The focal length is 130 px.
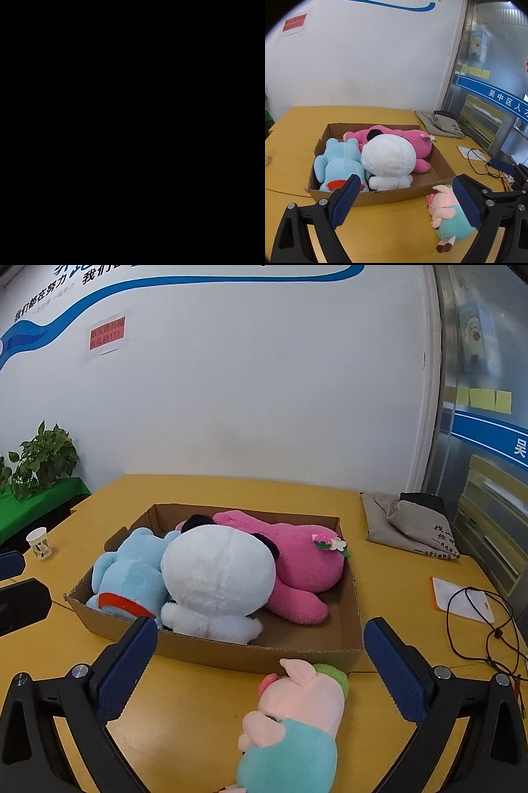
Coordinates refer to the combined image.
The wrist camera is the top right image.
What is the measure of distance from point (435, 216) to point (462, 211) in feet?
0.222

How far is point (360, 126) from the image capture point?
0.540m

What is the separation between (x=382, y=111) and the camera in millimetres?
961

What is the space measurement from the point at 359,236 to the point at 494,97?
1006 millimetres

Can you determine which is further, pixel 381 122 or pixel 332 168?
pixel 381 122

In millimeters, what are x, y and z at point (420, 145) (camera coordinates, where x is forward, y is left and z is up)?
(460, -89, -51)

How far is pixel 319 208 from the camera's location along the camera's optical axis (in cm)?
6.2

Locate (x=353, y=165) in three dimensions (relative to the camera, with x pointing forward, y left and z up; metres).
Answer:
(0.308, 0.115, -0.086)

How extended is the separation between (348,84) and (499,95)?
1.070 m

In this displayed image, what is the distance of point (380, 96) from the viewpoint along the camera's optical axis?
3.187 feet

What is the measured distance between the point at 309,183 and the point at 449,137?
30.71 inches

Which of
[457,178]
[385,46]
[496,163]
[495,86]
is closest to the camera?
[457,178]

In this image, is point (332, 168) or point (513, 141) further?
point (513, 141)

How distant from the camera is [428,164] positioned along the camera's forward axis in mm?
456

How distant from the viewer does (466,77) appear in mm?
891

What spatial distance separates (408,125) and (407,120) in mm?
277

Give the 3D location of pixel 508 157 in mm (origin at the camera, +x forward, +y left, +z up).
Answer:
(541, -691, -152)

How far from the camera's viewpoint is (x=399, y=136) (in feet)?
1.198

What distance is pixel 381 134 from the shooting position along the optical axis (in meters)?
0.374

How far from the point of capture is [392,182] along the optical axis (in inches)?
12.22

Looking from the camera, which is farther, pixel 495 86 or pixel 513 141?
pixel 495 86

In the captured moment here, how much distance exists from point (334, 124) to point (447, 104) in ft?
3.255

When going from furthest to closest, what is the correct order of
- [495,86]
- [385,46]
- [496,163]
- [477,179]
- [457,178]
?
[385,46] > [495,86] > [477,179] > [496,163] > [457,178]
